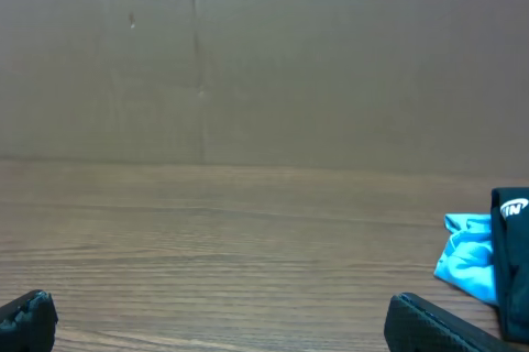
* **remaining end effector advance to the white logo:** 24 cm
